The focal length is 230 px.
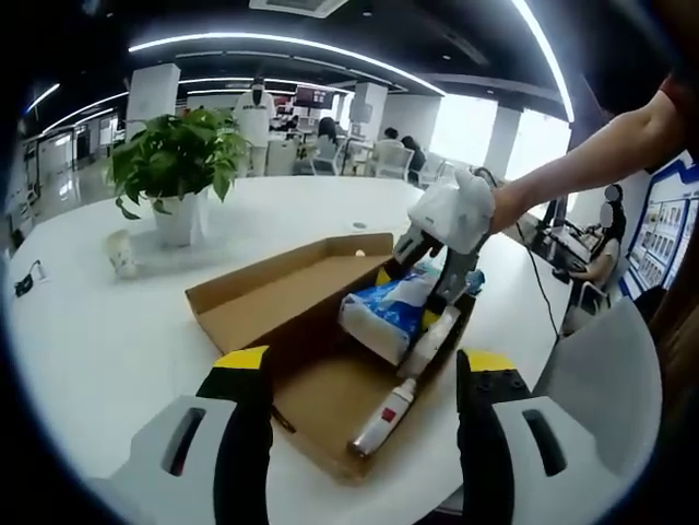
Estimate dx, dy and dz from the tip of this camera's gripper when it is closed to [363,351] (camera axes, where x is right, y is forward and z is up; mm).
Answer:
(7, 180, -86)

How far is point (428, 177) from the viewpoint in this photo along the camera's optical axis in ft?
12.346

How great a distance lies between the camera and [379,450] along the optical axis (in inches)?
7.33

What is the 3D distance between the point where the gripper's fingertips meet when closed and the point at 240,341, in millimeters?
132

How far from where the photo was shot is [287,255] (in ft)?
1.290

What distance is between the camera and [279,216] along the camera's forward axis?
2.101ft

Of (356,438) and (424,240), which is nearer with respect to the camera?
(356,438)

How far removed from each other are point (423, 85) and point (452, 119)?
4.103ft

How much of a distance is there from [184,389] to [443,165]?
4412mm

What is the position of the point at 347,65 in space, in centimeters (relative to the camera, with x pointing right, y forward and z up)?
(-29.5, 432.2, 465.0)

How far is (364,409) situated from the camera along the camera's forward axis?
0.744 ft

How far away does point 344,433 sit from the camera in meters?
0.196

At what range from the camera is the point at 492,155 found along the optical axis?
449.1 centimetres

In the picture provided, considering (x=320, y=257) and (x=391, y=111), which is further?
(x=391, y=111)

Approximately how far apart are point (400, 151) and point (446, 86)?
3819 millimetres

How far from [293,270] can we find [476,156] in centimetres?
581.6

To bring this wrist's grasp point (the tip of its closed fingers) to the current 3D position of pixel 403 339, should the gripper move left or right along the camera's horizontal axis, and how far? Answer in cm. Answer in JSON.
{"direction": "right", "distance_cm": 4.9}

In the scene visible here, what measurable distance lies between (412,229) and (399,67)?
5.672 metres

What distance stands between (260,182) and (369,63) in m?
5.269

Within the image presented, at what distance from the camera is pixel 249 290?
13.19 inches

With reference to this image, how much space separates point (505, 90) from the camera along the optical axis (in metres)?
3.688

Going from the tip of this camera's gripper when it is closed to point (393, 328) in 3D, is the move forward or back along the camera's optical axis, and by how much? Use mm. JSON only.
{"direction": "forward", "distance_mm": 112}

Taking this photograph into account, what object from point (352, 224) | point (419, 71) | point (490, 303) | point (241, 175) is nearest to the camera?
point (490, 303)

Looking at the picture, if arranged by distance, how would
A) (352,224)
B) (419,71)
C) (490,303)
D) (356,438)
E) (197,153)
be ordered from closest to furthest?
(356,438) → (197,153) → (490,303) → (352,224) → (419,71)

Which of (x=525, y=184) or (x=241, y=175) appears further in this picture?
(x=241, y=175)

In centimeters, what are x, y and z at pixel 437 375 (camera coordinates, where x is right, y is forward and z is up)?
(11.1, 28.6, -17.4)

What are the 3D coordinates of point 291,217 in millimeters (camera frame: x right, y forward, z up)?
(-199, 646, 106)
